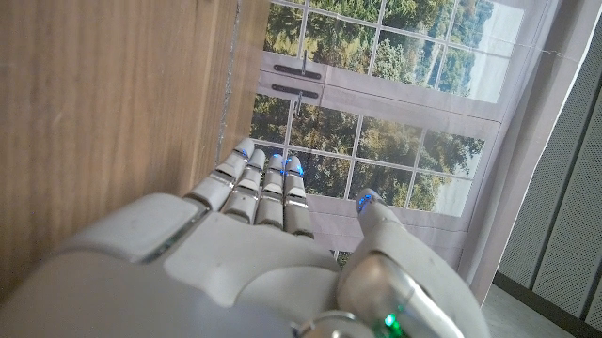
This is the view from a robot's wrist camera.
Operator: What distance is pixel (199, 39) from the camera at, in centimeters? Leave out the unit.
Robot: 19.7
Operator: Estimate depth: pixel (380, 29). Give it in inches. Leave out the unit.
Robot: 22.2
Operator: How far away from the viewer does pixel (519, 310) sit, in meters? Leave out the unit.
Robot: 1.070
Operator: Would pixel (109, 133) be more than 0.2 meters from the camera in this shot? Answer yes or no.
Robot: No
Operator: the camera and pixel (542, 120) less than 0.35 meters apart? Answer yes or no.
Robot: No
